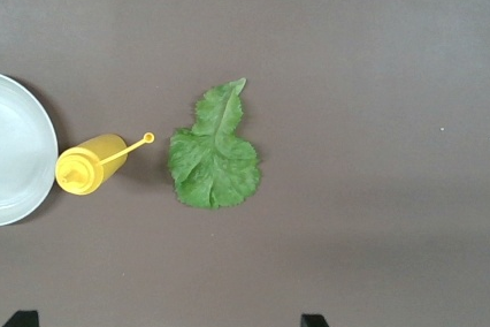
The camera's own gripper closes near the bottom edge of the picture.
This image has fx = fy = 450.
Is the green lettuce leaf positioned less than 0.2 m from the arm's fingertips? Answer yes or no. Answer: No
